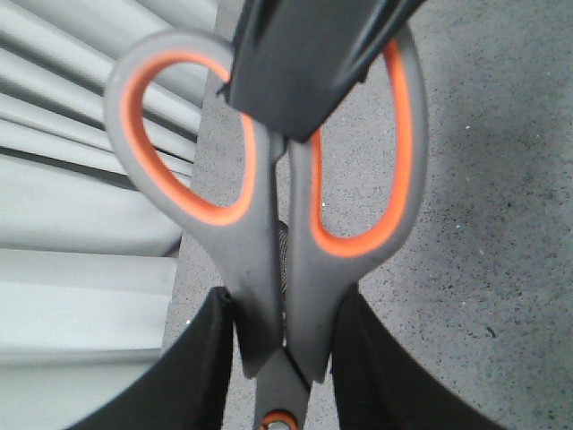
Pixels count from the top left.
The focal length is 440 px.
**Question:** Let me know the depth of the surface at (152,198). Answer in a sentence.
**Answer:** It's 9.7 centimeters away.

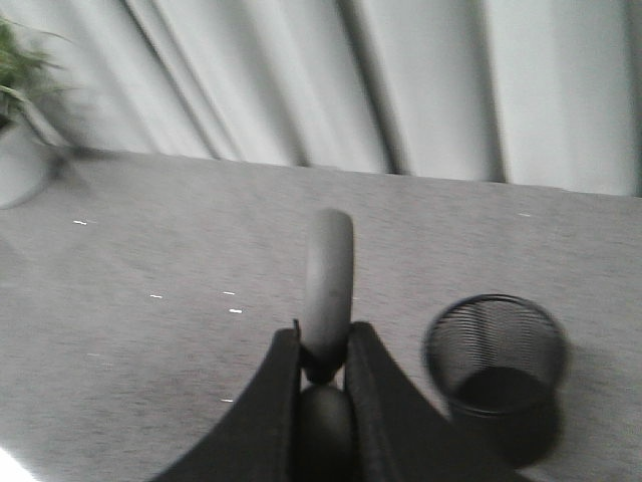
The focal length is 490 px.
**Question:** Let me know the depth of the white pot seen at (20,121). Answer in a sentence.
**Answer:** It's 100.3 centimeters away.

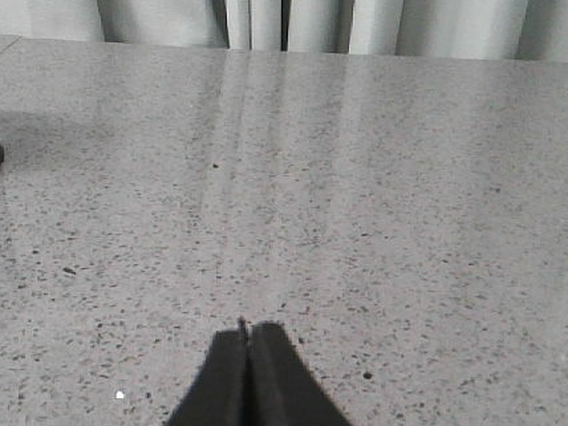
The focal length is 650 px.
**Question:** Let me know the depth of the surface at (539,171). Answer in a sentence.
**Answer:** It's 38.9 centimeters away.

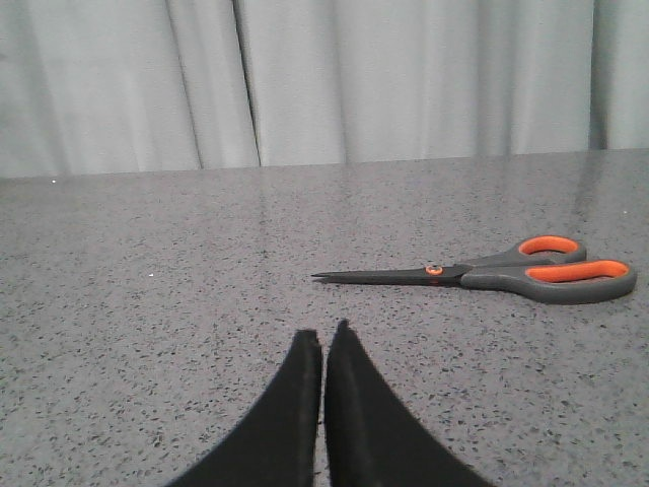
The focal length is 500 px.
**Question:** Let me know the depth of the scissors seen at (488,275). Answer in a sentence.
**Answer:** It's 31.5 centimeters away.

